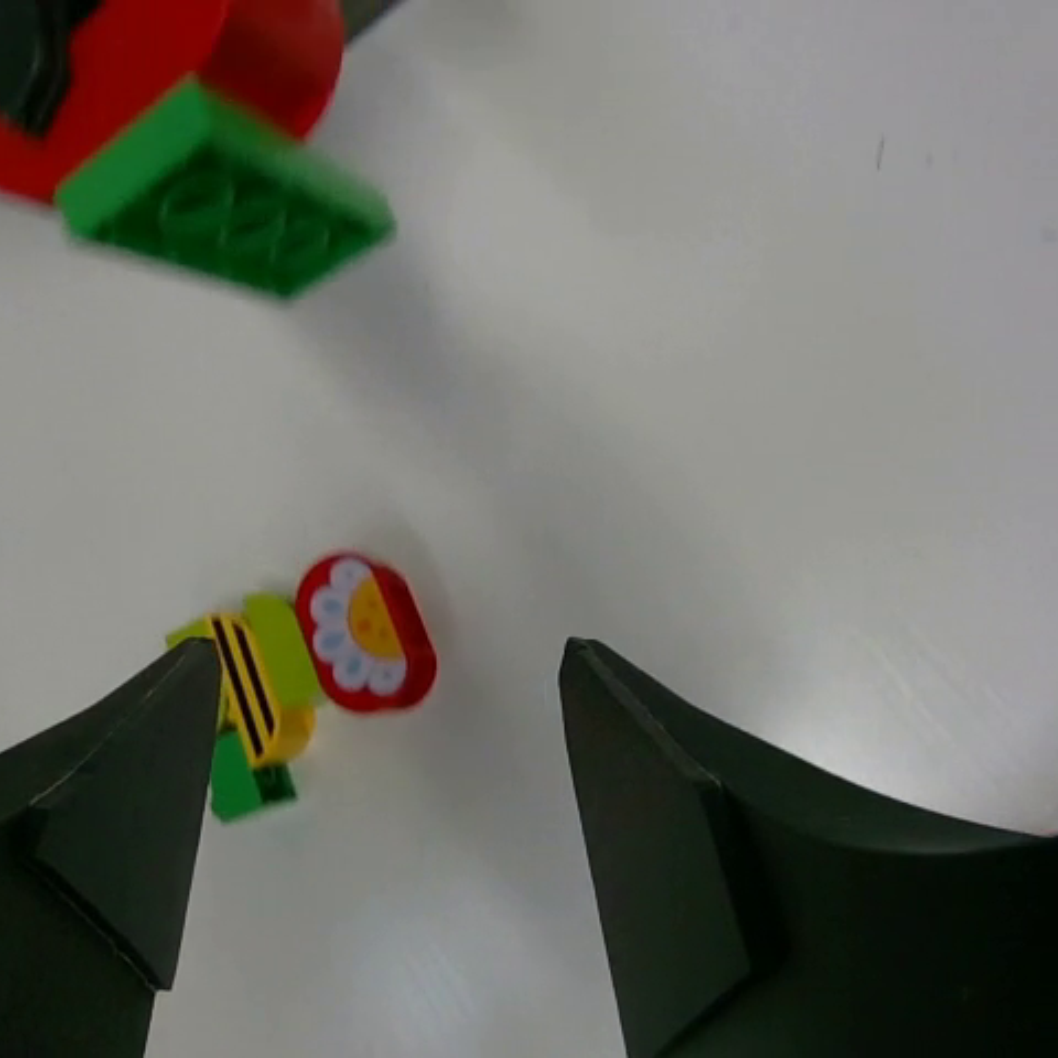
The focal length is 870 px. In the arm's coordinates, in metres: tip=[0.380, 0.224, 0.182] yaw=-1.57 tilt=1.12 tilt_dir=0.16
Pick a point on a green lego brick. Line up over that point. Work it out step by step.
Green lego brick: pixel (199, 188)
Spot straight below the gripper: (552, 712)
Offset right in the image ≈ -0.018 m
Offset up in the image ≈ 0.072 m
Image right, in the arm's axes = (cos(yaw), sin(yaw)) = (cos(-1.57), sin(-1.57)) = (0.001, -1.000)
Image up, in the arm's axes = (-sin(yaw), cos(yaw)) = (1.000, 0.001)
Move = offset right · image right + offset up · image up = -0.018 · (0.001, -1.000) + 0.072 · (1.000, 0.001) = (0.072, 0.018) m
Target = tip + move = (0.380, 0.224) + (0.072, 0.018) = (0.452, 0.242) m
Length of the move = √(0.072² + 0.018²) = 0.074 m
Lined up before the move (within 0.02 m)? 0.074 ≥ 0.02, so no
